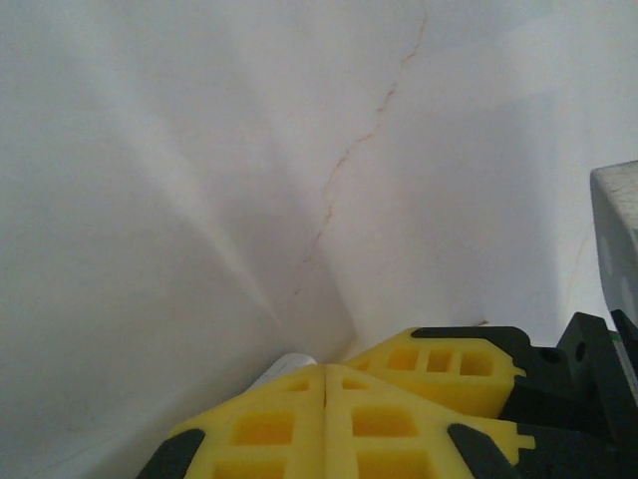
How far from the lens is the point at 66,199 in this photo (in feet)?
0.299

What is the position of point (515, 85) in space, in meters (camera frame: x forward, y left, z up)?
(0.246, -0.124, 0.097)

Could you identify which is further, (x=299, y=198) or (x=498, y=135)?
(x=498, y=135)

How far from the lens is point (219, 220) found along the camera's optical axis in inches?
4.60

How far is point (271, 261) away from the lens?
12.9 cm

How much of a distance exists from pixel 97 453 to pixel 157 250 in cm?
5.2

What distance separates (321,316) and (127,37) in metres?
0.104

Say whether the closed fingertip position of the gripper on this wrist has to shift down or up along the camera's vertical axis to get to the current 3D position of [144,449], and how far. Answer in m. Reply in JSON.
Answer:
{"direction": "down", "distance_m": 0.022}

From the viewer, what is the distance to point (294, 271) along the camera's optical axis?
13.6 cm

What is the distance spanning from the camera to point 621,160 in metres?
0.423

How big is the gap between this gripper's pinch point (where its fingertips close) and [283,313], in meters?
0.043

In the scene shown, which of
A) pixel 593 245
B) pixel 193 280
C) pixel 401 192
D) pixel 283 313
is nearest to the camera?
pixel 193 280

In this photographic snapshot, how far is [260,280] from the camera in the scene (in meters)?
0.127

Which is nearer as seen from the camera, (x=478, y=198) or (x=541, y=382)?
(x=541, y=382)

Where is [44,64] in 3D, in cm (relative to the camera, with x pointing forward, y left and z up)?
(8.8, 6.2, 3.9)

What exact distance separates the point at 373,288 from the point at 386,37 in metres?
0.106

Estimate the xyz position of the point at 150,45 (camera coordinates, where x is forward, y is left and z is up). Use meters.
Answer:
(0.102, 0.045, 0.051)

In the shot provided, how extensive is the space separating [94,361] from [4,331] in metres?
0.020

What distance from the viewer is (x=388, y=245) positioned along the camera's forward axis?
0.551ft

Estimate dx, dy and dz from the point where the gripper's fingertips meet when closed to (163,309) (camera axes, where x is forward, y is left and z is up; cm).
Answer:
(1.3, 4.4, 1.6)

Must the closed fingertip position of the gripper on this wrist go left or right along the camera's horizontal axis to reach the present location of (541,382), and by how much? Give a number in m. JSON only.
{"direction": "right", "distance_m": 0.063}

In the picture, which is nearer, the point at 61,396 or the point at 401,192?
the point at 61,396

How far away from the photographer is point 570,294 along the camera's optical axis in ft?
1.069

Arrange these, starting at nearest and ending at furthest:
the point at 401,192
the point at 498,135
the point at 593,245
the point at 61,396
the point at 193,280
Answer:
the point at 61,396 < the point at 193,280 < the point at 401,192 < the point at 498,135 < the point at 593,245

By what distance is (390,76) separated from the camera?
6.55 inches

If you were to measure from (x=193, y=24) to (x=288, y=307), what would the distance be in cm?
9.1

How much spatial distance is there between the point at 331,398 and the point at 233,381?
0.189ft
